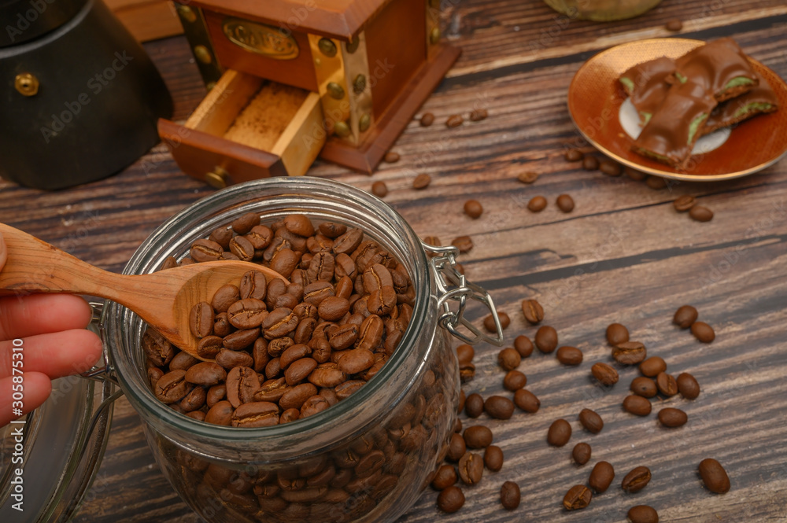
required jaw opening for the chocolate bar piece at (717,69)	3.9 centimeters
the metal clasp on jar vs the chocolate bar piece at (717,69) farther	The chocolate bar piece
